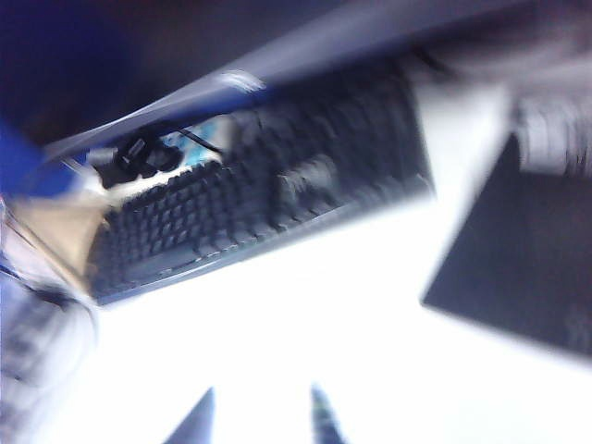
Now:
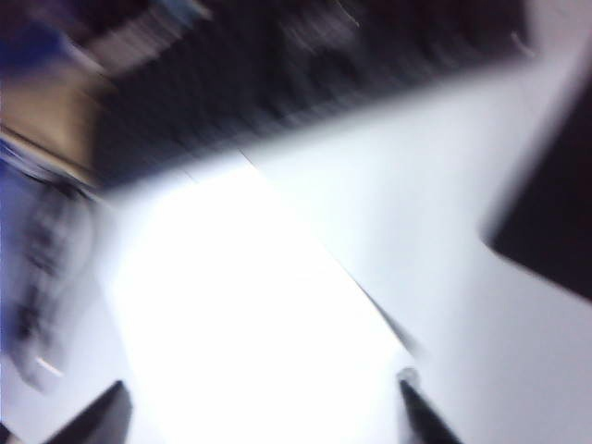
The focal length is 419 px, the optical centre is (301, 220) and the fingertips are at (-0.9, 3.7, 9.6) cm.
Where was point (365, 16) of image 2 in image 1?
[338, 169]
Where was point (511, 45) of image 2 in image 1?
[418, 181]
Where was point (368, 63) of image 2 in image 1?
[340, 195]
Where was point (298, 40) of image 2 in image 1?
[294, 183]
